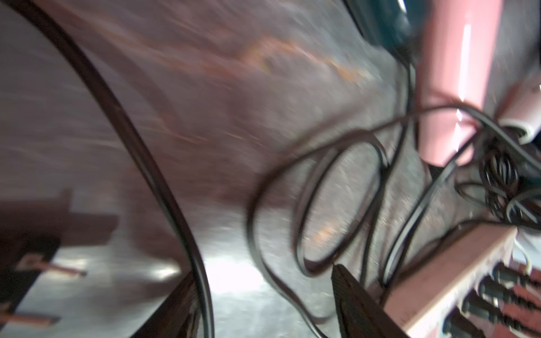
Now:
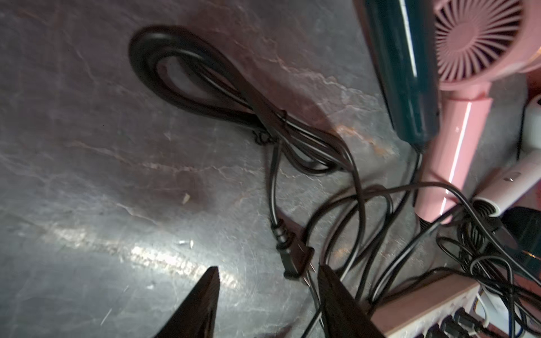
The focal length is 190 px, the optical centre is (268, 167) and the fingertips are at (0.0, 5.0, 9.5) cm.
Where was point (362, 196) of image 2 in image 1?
[334, 149]
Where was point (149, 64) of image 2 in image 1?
out of view
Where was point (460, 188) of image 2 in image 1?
[477, 105]
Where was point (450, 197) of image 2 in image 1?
[466, 122]
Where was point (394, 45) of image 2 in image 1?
out of view
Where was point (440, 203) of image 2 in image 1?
[452, 135]
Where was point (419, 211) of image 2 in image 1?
[426, 153]
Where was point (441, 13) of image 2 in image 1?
out of view
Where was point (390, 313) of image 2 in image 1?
[410, 293]
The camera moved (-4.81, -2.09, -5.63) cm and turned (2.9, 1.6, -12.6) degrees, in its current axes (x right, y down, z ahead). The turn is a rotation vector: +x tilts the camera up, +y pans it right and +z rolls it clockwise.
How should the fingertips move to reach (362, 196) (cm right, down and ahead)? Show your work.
In image 1: (334, 149)
Lens distortion: small
Corrected for the turn = (334, 149) rotated by (-2.9, -1.6, 12.6) degrees = (329, 173)
Disparity in x = 329 - 362 = -33 px
Pixels from centre = 329 - 268 = 61 px
Depth = (focal length * move right - pixels from centre * move ahead) / disparity = (190 * (-4.81) - 61 * (-5.63)) / (-33) = (-913.9 - (-343.43)) / (-33) = -570.47 / (-33) = 17.3 cm
Right of the camera ≈ 8.5 cm
Down from the camera ≈ 2.5 cm
From the fingertips = (right, down, depth) - fingertips = (8.5, 2.5, 17.3) - (0.0, 5.0, 9.5) = (8.5, -2.5, 7.8) cm
Between the fingers? no
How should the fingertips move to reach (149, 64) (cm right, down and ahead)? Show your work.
In image 1: out of view, so can't triangulate
Estimated depth ≈ 8.4 cm
Right of the camera ≈ -5.3 cm
Down from the camera ≈ -4.3 cm
From the fingertips = (right, down, depth) - fingertips = (-5.3, -4.3, 8.4) - (0.0, 5.0, 9.5) = (-5.3, -9.3, -1.1) cm
Between the fingers? no
